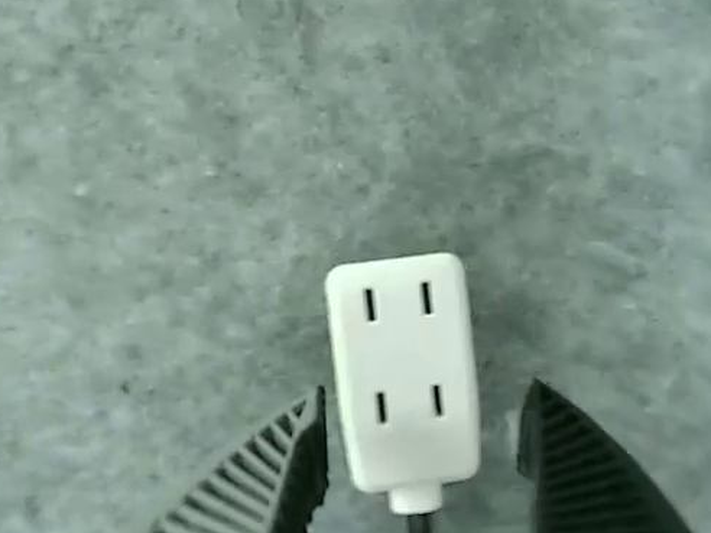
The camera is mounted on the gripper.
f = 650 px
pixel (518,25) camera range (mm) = 163
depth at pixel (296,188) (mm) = 158
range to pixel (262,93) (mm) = 160
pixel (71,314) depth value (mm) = 156
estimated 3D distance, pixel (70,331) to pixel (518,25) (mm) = 130
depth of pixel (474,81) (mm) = 161
